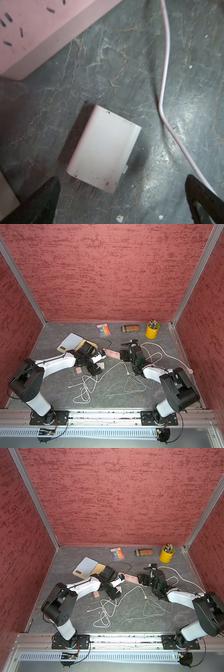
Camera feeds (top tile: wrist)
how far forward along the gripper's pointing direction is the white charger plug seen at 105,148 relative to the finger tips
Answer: Estimated 0.022 m.
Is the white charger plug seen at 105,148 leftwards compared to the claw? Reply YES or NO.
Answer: YES
